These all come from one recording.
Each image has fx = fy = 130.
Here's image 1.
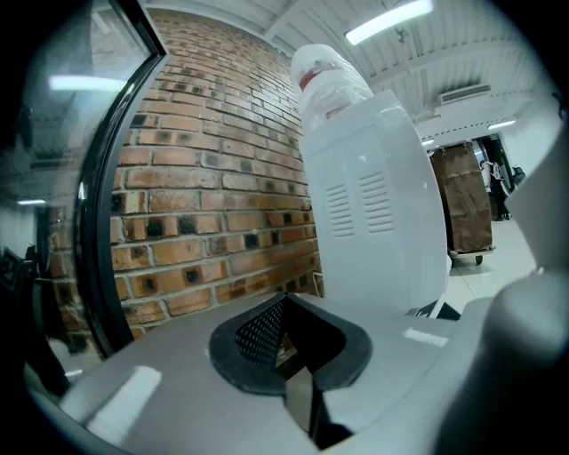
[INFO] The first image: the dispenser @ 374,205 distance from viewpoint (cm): 23.6
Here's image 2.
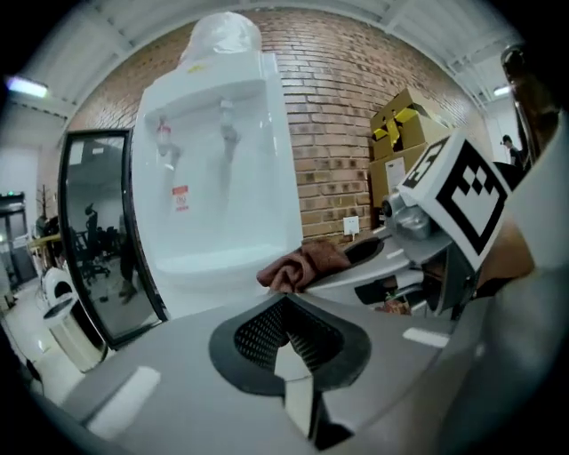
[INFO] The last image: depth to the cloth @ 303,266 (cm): 11.9
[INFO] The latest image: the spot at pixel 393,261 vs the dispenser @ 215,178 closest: spot at pixel 393,261
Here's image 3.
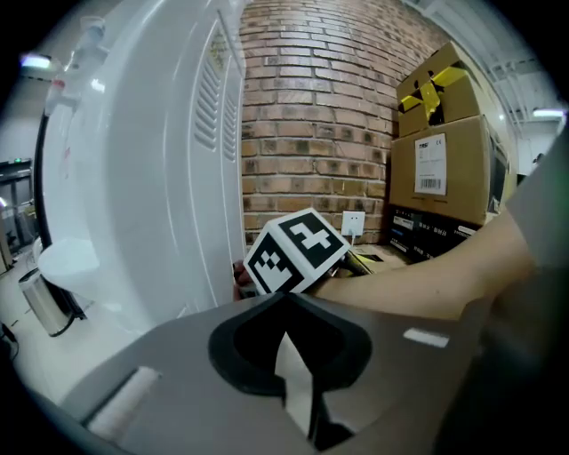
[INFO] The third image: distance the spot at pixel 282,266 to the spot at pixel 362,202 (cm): 44.7
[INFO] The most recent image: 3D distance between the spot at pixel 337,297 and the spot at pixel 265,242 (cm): 8.1
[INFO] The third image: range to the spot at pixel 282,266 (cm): 11.1
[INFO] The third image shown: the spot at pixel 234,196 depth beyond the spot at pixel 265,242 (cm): 12.2
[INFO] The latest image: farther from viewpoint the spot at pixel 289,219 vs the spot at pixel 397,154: spot at pixel 397,154
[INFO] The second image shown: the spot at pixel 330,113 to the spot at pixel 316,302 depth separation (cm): 45.8
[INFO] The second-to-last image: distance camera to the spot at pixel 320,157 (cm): 58.5
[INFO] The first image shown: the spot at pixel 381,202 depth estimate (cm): 22.4
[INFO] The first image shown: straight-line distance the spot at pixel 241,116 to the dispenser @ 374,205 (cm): 53.5
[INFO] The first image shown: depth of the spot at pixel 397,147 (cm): 18.5
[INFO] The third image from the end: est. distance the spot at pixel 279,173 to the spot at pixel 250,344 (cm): 50.8
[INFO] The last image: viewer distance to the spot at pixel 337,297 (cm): 10.6
